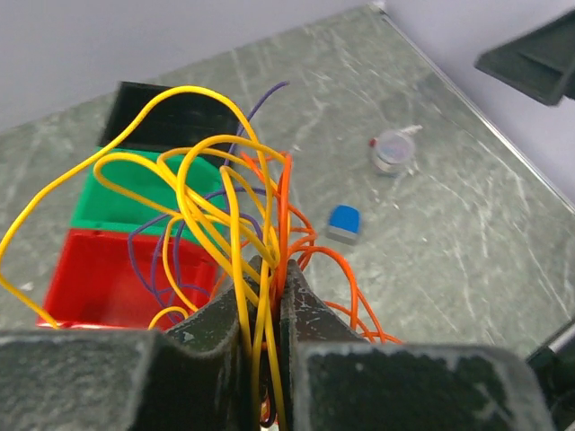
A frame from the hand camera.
Q1. Is the spot at pixel (299, 74) less than 30cm away from where the picture was taken?
A1. No.

Q2. Is the spot at pixel (379, 104) less than 40cm away from where the picture was taken?
A2. No.

Q3. Is the spot at pixel (69, 142) less than 30cm away from where the picture was taken?
A3. No.

Q4. Is the spot at pixel (27, 248) less than 96cm away from where the picture was taken?
A4. Yes.

Q5. Is the spot at pixel (326, 68) less than 100cm away from where the picture was taken?
A5. Yes.

Q6. Is the spot at pixel (151, 48) less than 86cm away from where the picture was taken?
A6. Yes.

Q7. The spot at pixel (330, 219) is how far from the camera? Use centimetres. Number only.
A7. 57.5

